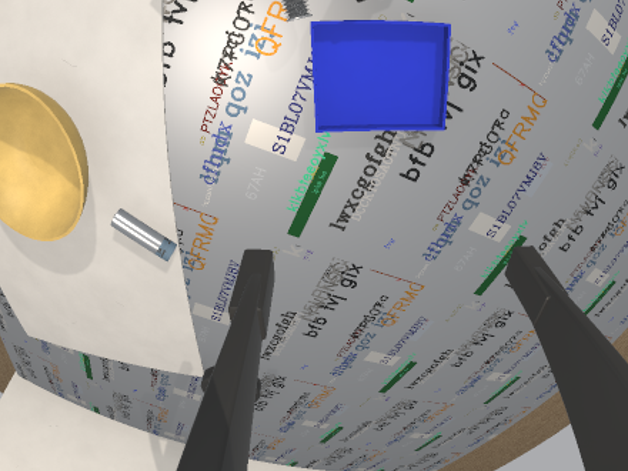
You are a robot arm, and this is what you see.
* **claw alignment to the spot at pixel (428,301):** Right 4.1in, then down 8.3in.
* **the battery distance from viewpoint:** 12.8in.
* **the spot at pixel (100,291) vs the tray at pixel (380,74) nearest fingers:** The tray.
* **fingers to the bowl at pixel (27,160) forward along the gripper's axis:** 6.9in.
